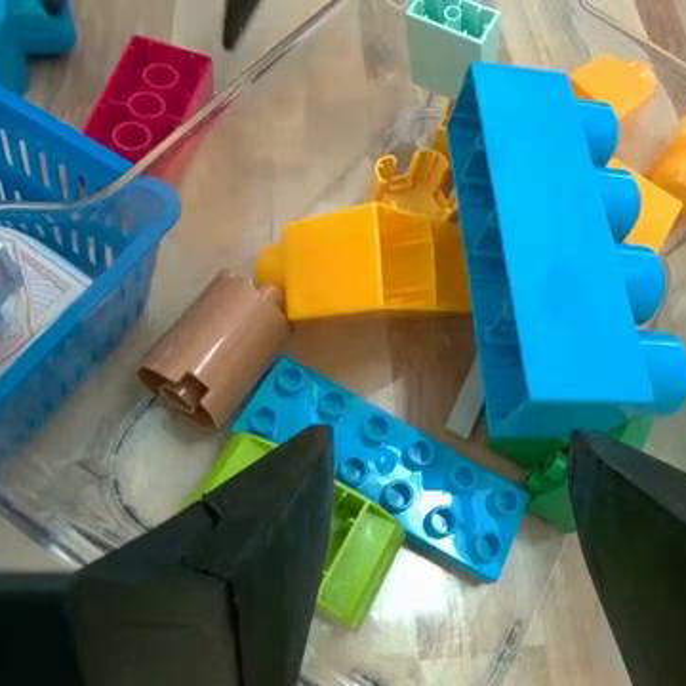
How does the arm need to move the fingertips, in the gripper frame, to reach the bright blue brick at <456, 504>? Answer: right 0.9 cm, down 6.2 cm, forward 7.4 cm
